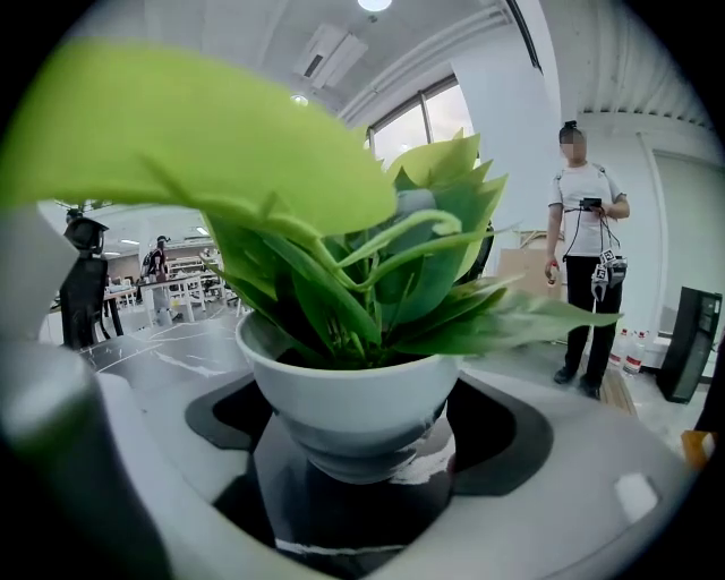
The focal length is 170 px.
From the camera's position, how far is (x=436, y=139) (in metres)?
2.501

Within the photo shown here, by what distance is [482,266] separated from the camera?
1171mm
